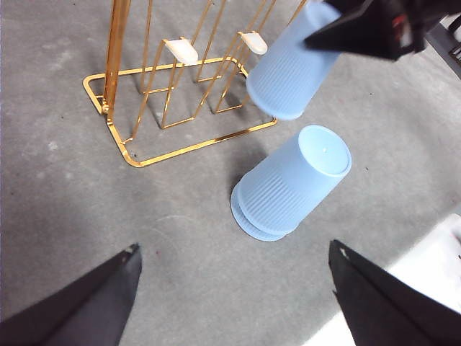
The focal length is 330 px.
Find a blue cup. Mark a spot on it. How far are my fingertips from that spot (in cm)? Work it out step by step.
Where the fingertips would meet: at (238, 252), depth ≈ 12.3 cm
Blue cup: at (277, 194), depth ≈ 31.3 cm
Ahead = object depth - fingertip depth = 31.3 - 12.3 = 19.0 cm
Right of the fingertips ≈ 3.9 cm
Down from the fingertips ≈ -1.0 cm
Total distance = sqrt(ahead^2 + right^2 + down^2) = sqrt(19.0^2 + 3.9^2 + (-1.0)^2) = 19.4 cm
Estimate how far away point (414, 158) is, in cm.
57.2
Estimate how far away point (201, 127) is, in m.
0.416
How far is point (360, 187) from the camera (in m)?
0.481
